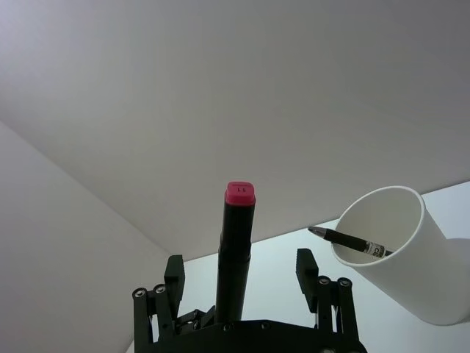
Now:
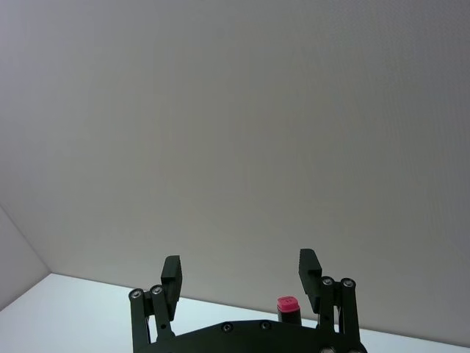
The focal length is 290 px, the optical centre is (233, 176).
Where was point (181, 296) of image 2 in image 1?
[291, 230]
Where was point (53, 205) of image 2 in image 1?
[167, 199]
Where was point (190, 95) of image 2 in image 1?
[243, 54]
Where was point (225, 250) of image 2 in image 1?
[312, 169]
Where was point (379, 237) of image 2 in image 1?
[432, 92]
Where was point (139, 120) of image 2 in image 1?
[211, 94]
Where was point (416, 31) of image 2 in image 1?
out of view
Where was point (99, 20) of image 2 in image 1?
[161, 32]
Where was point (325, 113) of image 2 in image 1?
[347, 13]
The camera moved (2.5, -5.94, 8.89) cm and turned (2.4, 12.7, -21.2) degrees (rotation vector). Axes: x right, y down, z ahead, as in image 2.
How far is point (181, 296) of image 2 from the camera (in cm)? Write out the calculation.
Same point in image 1: (291, 230)
Lens distortion: small
Corrected for the turn = (291, 230) rotated by (-2.4, -12.7, 21.2) degrees = (202, 247)
Disparity in y = 247 - 296 = -49 px
Pixels from centre = 247 - 176 = 71 px
Depth = (focal length · move down - pixels from centre · move ahead) / disparity = (290 · (-5.94) - 71 · 8.89) / (-49) = (-1722.6 - 631.19) / (-49) = -2353.79 / (-49) = 48.0 cm
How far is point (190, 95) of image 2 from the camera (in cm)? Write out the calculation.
Same point in image 1: (243, 54)
Lens distortion: small
Corrected for the turn = (243, 54) rotated by (-2.4, -12.7, 21.2) degrees = (221, 68)
Disparity in x = 221 - 190 = 31 px
Pixels from centre = 221 - 233 = -12 px
Depth = (focal length · move right - pixels from centre · move ahead) / disparity = (290 · 2.5 - (-12) · 8.89) / 31 = (725 - (-106.68)) / 31 = 831.68 / 31 = 26.8 cm
